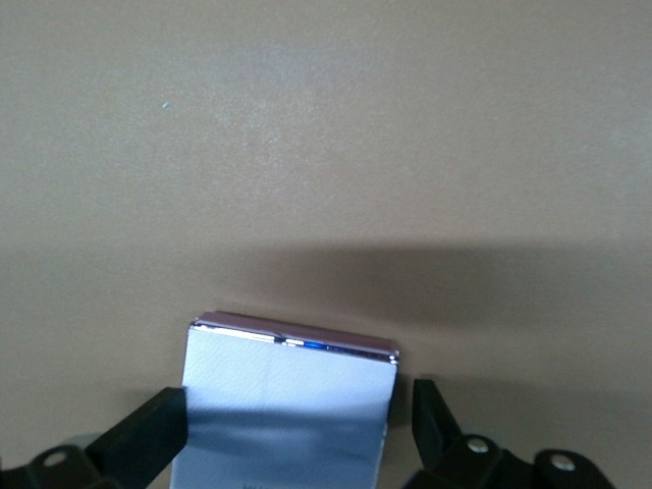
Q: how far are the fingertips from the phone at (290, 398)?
About 2.7 centimetres
